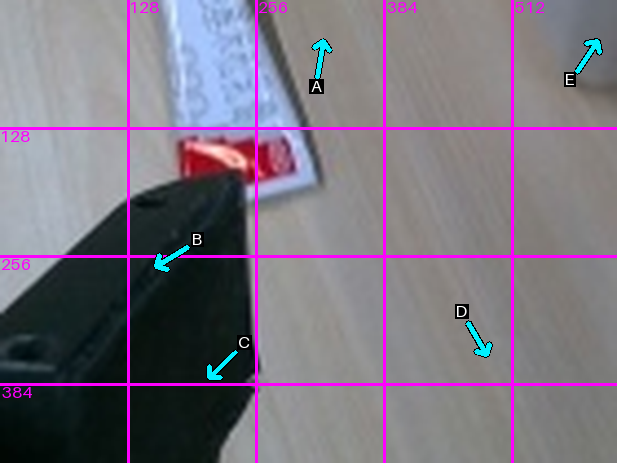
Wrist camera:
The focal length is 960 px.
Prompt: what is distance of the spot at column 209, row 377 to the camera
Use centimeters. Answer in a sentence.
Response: The z-distance from the camera to the spot at column 209, row 377 is 9.0 centimeters.

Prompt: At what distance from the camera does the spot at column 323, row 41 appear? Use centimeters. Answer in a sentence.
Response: In camera coordinates, the spot at column 323, row 41 has a depth of 26.8 centimeters.

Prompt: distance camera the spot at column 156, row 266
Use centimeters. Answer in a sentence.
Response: As far as I can tell, the spot at column 156, row 266 is 8.2 centimeters from the camera.

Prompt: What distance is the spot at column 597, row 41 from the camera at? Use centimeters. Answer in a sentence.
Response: The spot at column 597, row 41 appears at a camera distance of 21.5 centimeters.

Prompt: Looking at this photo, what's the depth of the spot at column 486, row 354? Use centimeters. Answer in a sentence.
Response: Relative to the camera, the spot at column 486, row 354 sits at a depth of 24.0 centimeters.

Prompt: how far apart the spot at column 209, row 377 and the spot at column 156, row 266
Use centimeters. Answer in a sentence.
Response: The segment joining the spot at column 209, row 377 and the spot at column 156, row 266 has a length of 1.3 centimeters.

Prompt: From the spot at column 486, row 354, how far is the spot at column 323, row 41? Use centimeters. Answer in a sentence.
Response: A straight line from the spot at column 486, row 354 to the spot at column 323, row 41 would be 9.7 centimeters long.

